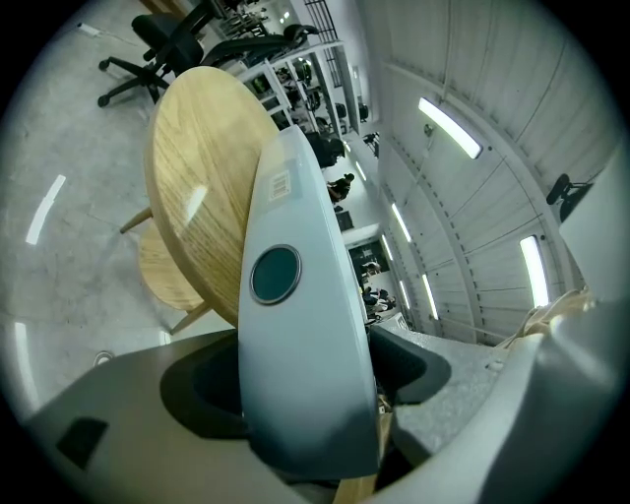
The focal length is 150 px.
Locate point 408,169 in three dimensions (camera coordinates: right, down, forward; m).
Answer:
(2.119, -1.864, 2.784)

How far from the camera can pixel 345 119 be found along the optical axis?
2.485 m

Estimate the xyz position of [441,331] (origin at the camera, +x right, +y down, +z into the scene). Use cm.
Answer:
(356.8, 223.0, 311.6)

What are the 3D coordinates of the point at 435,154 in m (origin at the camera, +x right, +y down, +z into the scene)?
(2.173, -1.761, 1.930)

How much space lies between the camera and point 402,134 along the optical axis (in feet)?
8.529

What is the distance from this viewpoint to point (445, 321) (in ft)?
9.648

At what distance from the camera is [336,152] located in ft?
5.373

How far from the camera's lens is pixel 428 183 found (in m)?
2.487

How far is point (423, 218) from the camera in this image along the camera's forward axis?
10.039 feet

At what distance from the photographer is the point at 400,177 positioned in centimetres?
343.7

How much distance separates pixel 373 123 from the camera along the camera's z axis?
282.9 cm

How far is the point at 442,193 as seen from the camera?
219.1 centimetres
